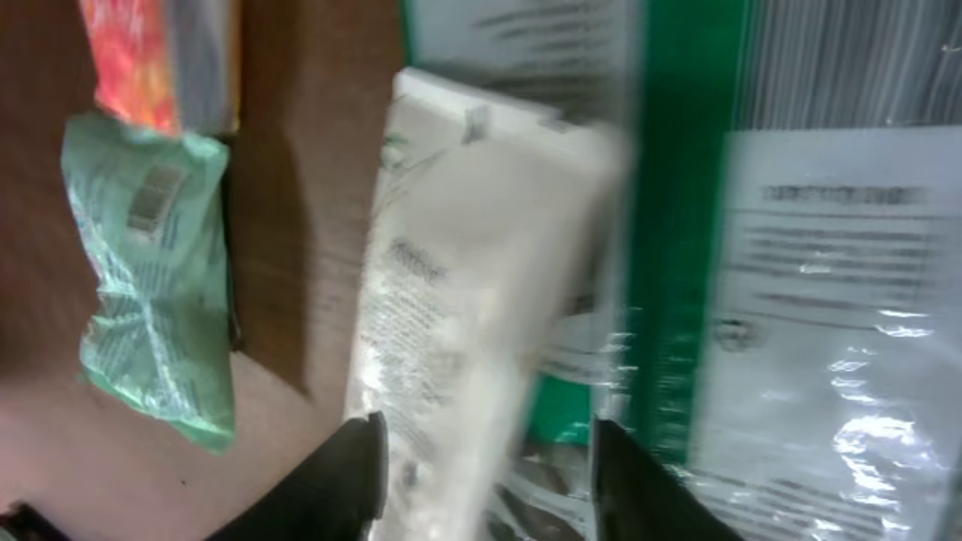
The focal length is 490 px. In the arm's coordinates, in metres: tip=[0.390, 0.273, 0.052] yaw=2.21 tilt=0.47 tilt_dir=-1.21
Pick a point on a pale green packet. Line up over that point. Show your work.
Pale green packet: pixel (142, 178)
Going straight down, the gripper lands at: (498, 418)
Offset right in the picture: about -0.145 m
Offset up in the picture: about 0.041 m
Picture right, in the arm's axes = (cos(yaw), sin(yaw)) = (cos(2.21), sin(2.21)) = (-0.597, 0.803)
Picture up, in the arm's axes = (-sin(yaw), cos(yaw)) = (-0.803, -0.597)
Move = offset right * picture right + offset up * picture up = -0.145 * (-0.597, 0.803) + 0.041 * (-0.803, -0.597) = (0.054, -0.141) m
New position = tip + move = (0.390, 0.273) + (0.054, -0.141) = (0.444, 0.132) m
Length of the move = sqrt(0.054^2 + (-0.141)^2) = 0.151 m
Lined up already (within 0.02 m)? 0.151 >= 0.02, so no
